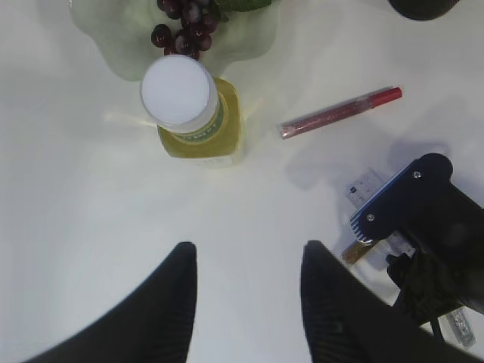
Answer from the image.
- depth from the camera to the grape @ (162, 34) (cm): 37.8
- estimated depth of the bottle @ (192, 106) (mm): 198
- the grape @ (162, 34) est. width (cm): 1.9
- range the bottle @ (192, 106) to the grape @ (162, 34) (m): 0.215
